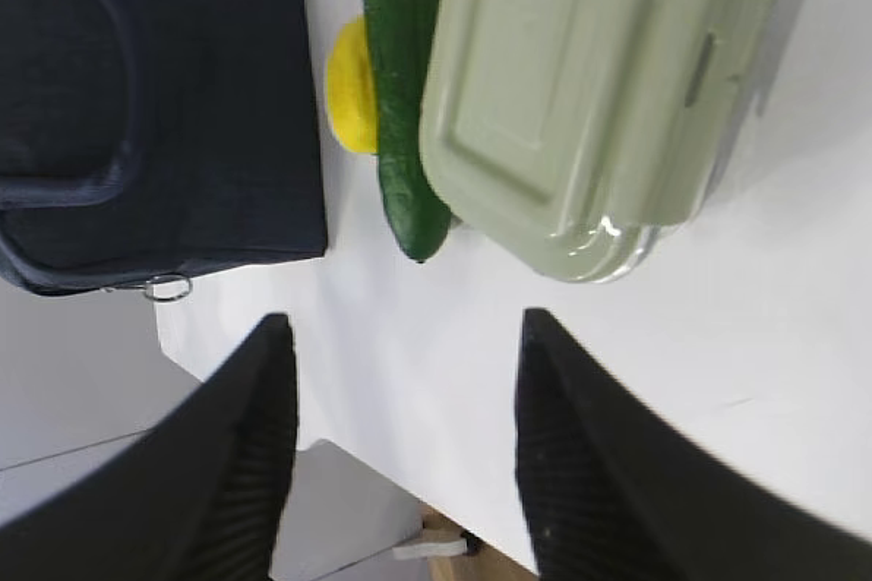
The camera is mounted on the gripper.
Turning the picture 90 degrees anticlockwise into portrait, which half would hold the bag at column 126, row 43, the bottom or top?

bottom

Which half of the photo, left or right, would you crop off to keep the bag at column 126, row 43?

right

